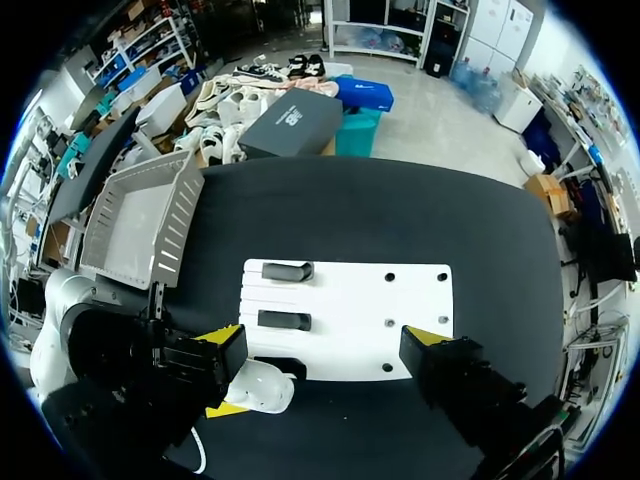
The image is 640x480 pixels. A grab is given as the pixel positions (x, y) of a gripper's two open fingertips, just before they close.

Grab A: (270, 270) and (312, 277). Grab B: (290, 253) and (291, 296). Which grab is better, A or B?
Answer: B

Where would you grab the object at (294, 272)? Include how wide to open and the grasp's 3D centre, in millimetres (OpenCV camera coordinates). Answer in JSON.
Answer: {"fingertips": [[289, 290], [291, 258]], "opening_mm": 42, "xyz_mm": [-44, 30, 271]}

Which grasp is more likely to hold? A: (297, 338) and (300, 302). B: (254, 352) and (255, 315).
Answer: A

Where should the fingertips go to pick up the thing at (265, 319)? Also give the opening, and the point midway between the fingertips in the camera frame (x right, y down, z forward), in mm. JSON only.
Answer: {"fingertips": [[286, 335], [288, 303]], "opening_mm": 42, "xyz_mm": [-47, 87, 254]}

